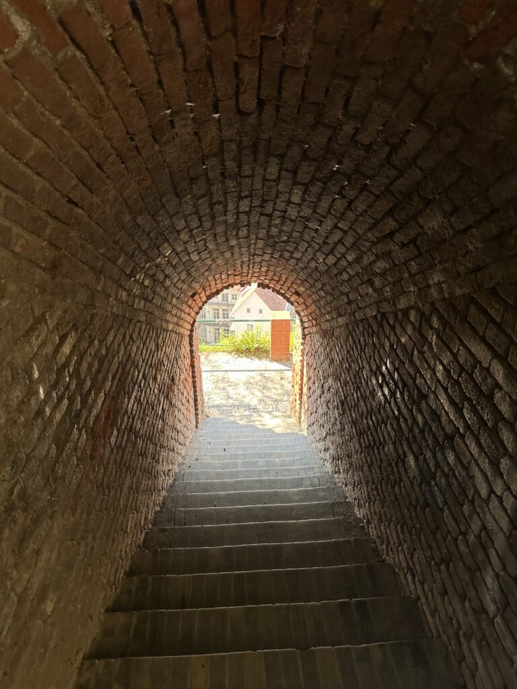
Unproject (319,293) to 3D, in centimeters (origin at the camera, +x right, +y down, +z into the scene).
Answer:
(89, -75, 573)

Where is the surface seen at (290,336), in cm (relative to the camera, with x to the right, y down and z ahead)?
(139, -37, 1702)

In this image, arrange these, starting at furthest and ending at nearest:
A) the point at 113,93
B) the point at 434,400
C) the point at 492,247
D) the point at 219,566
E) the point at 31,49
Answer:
the point at 219,566
the point at 434,400
the point at 492,247
the point at 113,93
the point at 31,49

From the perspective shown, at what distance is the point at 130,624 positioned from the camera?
3033 millimetres

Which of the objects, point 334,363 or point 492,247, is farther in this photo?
point 334,363

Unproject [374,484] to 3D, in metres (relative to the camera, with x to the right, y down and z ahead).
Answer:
(1.18, 1.42, 3.98)

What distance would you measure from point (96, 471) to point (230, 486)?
9.85 ft

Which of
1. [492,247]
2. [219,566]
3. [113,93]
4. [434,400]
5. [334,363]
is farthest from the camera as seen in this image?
[334,363]

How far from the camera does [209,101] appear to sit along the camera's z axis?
2002 mm

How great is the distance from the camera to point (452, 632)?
8.78ft

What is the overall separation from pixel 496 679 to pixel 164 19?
3.60 m

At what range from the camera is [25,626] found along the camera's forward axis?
1.91 meters

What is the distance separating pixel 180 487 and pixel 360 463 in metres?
2.56

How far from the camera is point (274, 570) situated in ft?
11.7

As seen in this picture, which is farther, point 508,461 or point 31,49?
point 508,461

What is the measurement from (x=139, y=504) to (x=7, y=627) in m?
2.16

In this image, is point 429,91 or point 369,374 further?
point 369,374

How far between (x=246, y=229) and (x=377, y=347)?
6.33 ft

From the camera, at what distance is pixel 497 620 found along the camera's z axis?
2.18 metres

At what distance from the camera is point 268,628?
3.05 meters

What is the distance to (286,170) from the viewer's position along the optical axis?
2883mm

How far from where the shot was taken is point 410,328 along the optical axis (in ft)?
9.83

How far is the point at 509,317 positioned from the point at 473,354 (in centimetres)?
38
